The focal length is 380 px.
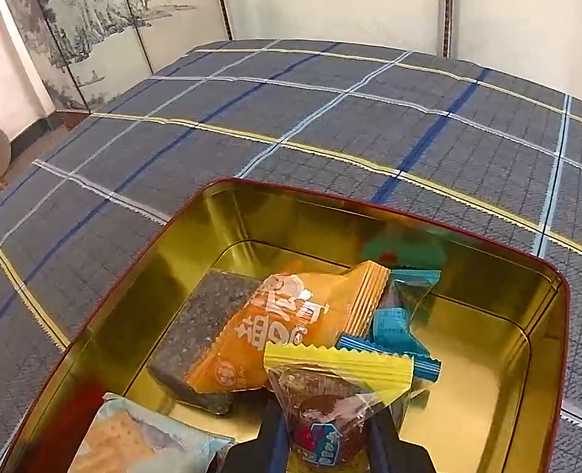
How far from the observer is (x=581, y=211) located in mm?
210

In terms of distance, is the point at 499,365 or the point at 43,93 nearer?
the point at 499,365

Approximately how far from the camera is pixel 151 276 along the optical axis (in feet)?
0.56

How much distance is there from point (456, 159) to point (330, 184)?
0.321ft

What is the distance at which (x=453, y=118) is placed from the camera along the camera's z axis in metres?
0.30

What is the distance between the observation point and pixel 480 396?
0.14 m

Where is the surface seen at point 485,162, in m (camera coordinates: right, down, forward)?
(0.142, -0.062, 0.255)

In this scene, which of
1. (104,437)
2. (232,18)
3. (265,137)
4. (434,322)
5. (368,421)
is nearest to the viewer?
(368,421)

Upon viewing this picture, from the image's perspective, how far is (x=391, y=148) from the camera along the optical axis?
27.9cm

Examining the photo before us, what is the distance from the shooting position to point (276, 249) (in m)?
0.21

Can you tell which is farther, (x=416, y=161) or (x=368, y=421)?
(x=416, y=161)

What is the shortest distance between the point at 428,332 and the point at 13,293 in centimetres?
30.2

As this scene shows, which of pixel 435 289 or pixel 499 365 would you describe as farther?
pixel 435 289

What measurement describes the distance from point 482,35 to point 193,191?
532 mm

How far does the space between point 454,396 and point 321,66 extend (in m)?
0.40

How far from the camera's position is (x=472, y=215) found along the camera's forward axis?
218mm

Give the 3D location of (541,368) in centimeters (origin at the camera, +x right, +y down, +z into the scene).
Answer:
(9.8, 4.7, 11.7)

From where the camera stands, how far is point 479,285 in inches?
6.07

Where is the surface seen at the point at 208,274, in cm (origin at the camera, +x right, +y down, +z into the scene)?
(-4.0, 1.7, 17.7)

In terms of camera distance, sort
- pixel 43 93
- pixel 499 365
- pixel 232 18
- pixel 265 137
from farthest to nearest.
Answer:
pixel 43 93 → pixel 232 18 → pixel 265 137 → pixel 499 365

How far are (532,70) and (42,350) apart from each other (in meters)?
0.70

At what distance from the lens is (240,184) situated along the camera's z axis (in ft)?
0.62

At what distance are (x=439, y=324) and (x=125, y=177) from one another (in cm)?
28.7
